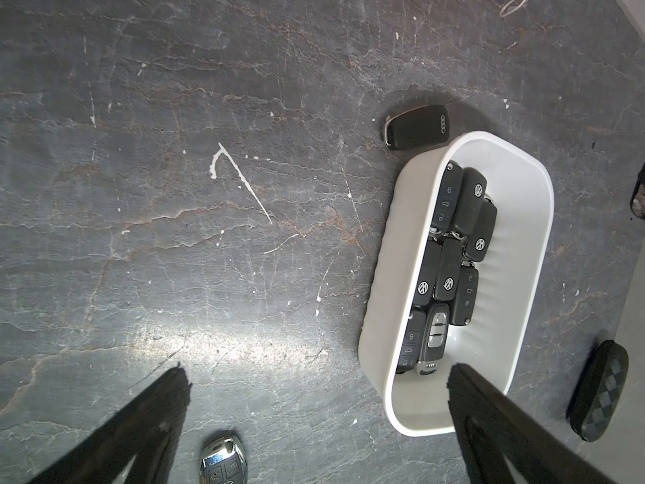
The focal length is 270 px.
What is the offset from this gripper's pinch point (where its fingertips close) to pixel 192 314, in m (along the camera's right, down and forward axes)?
(-0.099, 0.005, 0.113)

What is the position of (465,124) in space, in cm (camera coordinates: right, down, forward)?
(15.6, -12.0, 29.4)

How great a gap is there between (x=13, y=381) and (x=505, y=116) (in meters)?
0.491

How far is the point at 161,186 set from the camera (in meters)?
0.187

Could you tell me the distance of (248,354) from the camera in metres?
0.233

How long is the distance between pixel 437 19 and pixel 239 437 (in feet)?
1.343

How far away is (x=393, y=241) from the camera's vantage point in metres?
0.243

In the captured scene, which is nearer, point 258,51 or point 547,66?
point 258,51

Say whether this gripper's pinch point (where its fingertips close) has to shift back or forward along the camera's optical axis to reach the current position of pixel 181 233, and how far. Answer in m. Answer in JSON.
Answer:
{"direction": "forward", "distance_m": 0.100}

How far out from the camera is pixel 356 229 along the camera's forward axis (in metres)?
0.257

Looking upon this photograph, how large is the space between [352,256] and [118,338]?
0.633 ft

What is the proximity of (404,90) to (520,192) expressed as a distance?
158mm

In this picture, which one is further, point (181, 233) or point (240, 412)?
point (240, 412)

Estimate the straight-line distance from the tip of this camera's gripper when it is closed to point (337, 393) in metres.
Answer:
0.206

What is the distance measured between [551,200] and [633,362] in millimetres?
558

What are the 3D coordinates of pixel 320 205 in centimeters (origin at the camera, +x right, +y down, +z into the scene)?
(-0.2, -3.1, 23.9)

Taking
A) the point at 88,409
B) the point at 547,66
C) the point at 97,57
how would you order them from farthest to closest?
the point at 547,66 > the point at 88,409 > the point at 97,57

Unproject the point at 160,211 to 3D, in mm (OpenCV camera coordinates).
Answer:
(-115, -20, 190)

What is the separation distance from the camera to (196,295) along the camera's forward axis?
0.685ft

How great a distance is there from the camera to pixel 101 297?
18.4 cm

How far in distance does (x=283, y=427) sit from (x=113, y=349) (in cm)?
15.9

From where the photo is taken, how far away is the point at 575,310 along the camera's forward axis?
1.490ft

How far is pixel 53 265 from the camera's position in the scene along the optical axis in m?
0.171

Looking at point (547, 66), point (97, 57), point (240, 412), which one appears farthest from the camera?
point (547, 66)

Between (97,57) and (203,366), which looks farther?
(203,366)

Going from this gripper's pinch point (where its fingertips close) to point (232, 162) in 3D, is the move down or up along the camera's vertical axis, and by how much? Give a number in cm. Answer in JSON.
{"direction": "up", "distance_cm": 10.4}

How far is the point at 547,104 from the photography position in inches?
13.65
